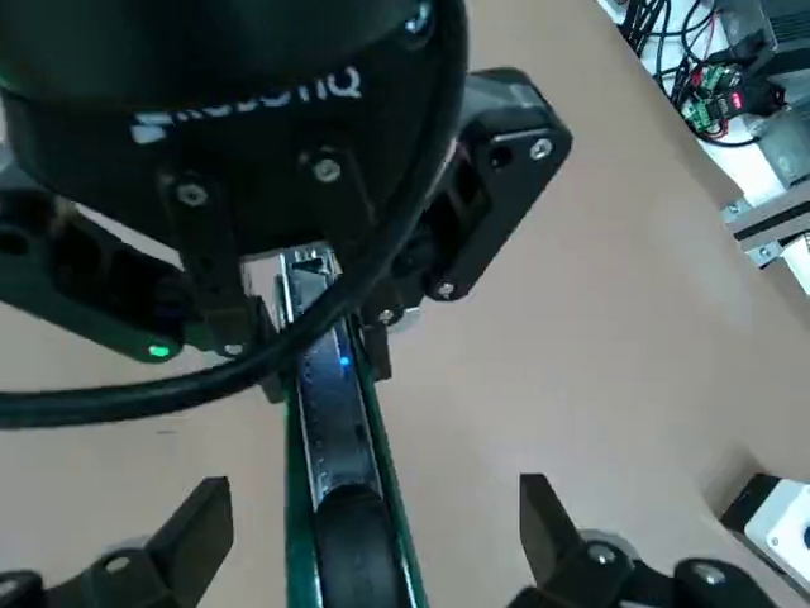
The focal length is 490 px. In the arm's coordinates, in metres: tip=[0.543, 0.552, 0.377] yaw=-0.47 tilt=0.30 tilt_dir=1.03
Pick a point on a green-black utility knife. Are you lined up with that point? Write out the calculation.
Green-black utility knife: pixel (336, 424)
Where the gripper would land: (379, 477)
Gap right in the picture: about -0.012 m
Gap up in the picture: about 0.017 m
Picture right, in the arm's axes = (cos(yaw), sin(yaw)) = (cos(-0.47), sin(-0.47)) = (0.892, -0.453)
Picture up, in the arm's axes = (-sin(yaw), cos(yaw)) = (0.453, 0.892)
Move = gap right * picture right + gap up * picture up = -0.012 * (0.892, -0.453) + 0.017 * (0.453, 0.892) = (-0.003, 0.021) m
Target = tip + move = (0.543, 0.552) + (-0.003, 0.021) = (0.540, 0.573) m
Length of the move = sqrt((-0.003)^2 + 0.021^2) = 0.021 m
Lined up (within 0.02 m)? 0.021 >= 0.02, so no
